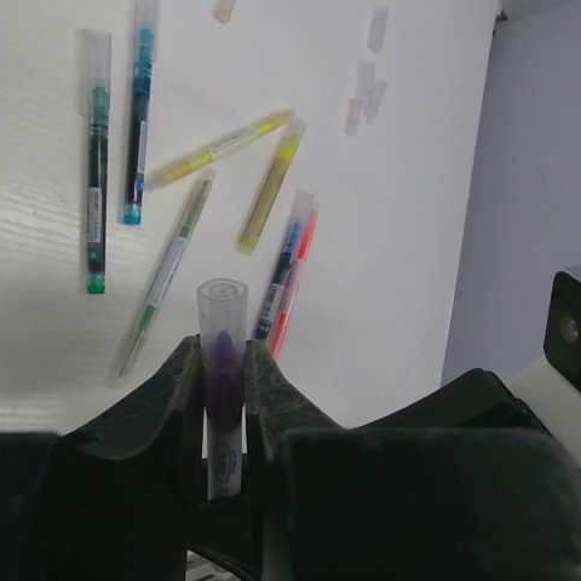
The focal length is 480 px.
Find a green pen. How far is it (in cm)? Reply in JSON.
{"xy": [126, 357], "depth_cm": 28.8}
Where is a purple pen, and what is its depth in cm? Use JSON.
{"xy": [220, 297], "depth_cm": 12.1}
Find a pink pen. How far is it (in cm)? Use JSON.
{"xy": [280, 329], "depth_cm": 38.5}
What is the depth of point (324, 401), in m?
0.45
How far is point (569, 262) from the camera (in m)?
0.63
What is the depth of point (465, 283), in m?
0.72
